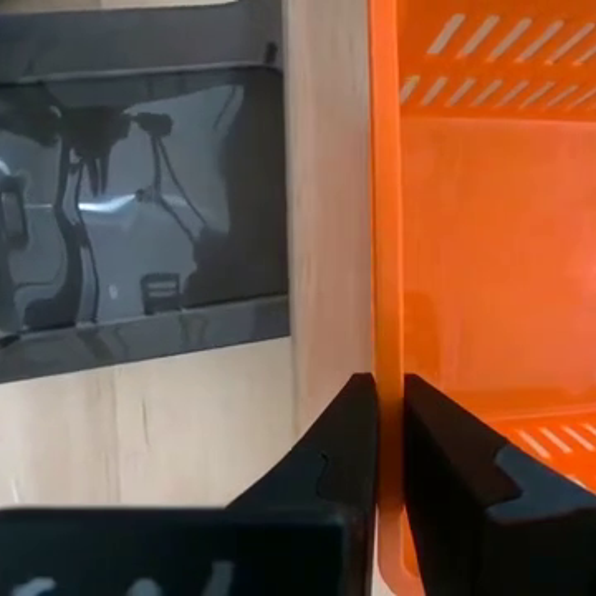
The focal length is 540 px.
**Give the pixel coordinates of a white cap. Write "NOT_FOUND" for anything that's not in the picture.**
NOT_FOUND

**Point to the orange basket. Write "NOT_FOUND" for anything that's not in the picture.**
(593, 249)

